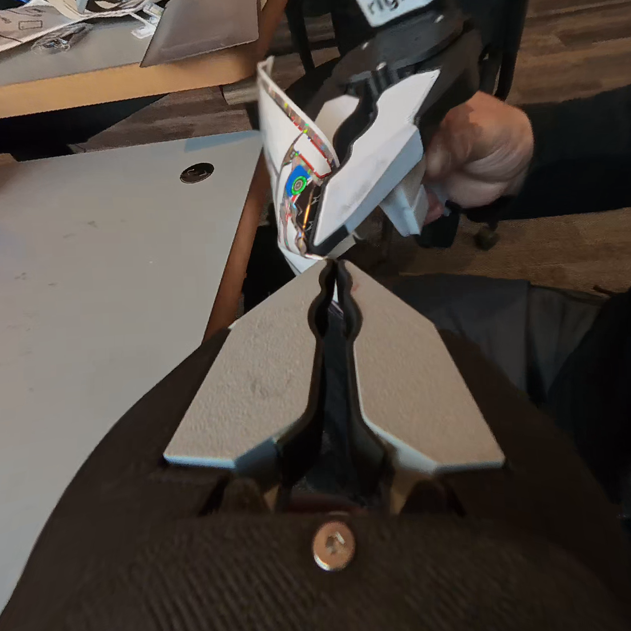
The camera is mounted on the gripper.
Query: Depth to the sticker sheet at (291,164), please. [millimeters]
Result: 144 millimeters
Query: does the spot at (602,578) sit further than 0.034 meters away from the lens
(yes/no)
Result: Yes
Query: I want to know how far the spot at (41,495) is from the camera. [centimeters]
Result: 20.1 centimeters
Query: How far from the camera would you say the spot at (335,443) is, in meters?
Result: 0.547 meters
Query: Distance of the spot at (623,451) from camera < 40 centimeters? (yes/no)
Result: Yes
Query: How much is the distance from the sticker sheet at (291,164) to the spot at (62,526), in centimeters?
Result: 13.0 centimeters
